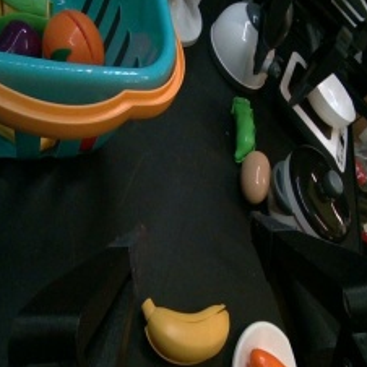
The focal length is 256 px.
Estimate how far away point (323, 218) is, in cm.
34.0
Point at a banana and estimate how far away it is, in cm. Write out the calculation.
Position in the image: (187, 330)
Opposite edges: (144, 329), (227, 336)
Span in the image = √((227 - 144)² + (336 - 329)²) = 83 px
Physical span ≈ 8.3 cm
Distance = focal length × physical span / span in the image = 256 × 8.3 / 83 = 25.6 cm
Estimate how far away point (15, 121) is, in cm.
12.5
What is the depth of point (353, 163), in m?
0.591
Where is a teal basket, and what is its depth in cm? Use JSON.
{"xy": [102, 78], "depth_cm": 15.2}
